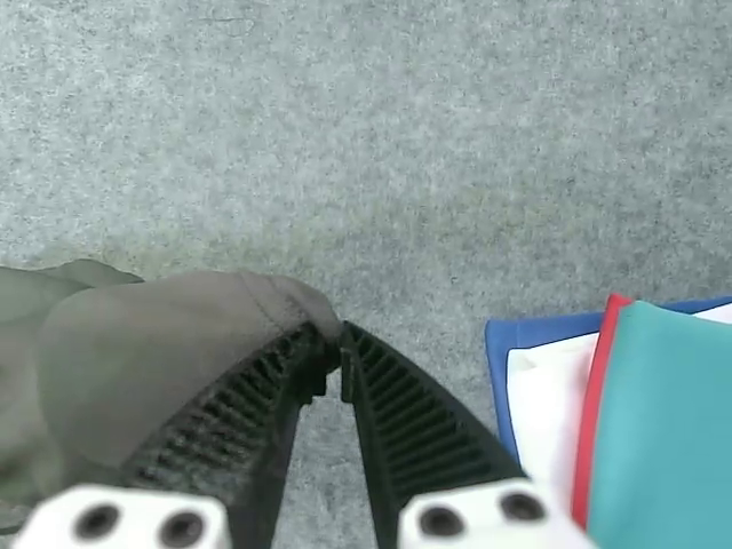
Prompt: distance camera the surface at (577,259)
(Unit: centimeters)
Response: About 25.5 cm from the camera.

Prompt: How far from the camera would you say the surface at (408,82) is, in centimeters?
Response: Somewhere near 27.4 cm.

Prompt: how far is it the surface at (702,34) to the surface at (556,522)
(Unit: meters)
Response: Straight line: 0.290 m.

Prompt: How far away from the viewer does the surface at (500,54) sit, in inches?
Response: Somewhere near 10.7 in.

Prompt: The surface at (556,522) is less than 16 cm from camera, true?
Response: Yes.

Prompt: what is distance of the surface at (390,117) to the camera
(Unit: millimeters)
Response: The depth is 272 mm.

